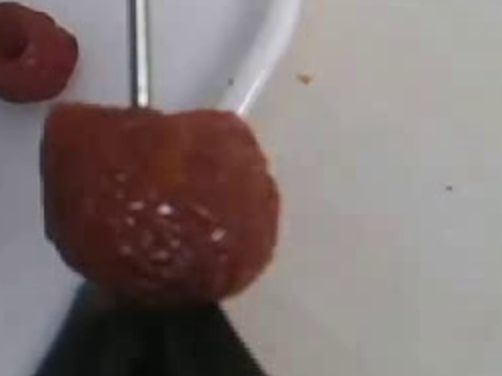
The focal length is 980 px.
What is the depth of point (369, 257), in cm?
20.6
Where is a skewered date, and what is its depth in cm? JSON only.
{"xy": [161, 203], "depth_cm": 9.9}
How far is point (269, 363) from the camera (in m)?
0.210
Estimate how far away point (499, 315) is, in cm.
18.9
